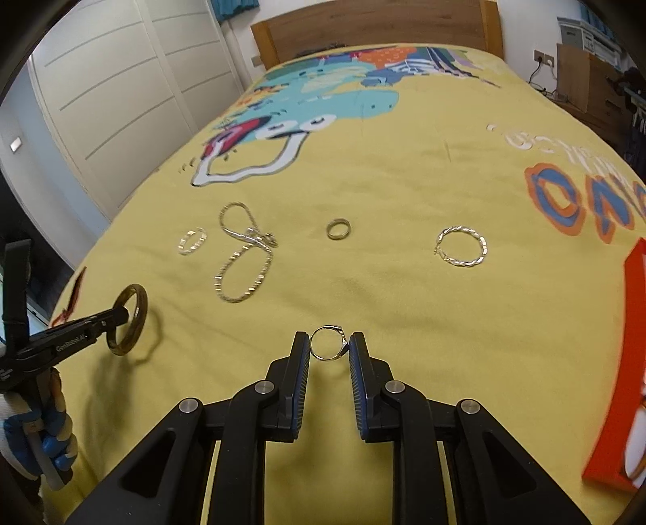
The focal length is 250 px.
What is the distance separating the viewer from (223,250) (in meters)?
0.228

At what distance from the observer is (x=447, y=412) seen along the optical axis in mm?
67

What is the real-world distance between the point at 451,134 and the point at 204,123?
1.474 metres

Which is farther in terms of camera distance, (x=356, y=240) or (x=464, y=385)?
(x=356, y=240)

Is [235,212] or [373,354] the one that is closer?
[373,354]

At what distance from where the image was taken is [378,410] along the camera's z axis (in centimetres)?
7.1

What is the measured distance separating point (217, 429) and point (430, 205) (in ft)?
0.683

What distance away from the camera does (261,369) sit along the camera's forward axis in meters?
0.150

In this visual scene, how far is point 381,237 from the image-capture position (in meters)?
0.187

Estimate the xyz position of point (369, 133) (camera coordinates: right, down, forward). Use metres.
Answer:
(0.056, -0.194, 0.299)

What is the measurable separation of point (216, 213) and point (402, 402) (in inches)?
11.26

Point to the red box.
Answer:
(618, 404)

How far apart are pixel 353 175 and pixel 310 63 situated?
1189mm

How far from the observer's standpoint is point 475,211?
0.178m

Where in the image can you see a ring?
[328,343]

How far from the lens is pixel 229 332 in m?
0.173

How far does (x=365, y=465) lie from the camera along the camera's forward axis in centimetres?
10.2

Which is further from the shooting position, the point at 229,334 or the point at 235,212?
the point at 235,212

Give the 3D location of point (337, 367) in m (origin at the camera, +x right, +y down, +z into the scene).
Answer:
(0.005, 0.054, 0.139)
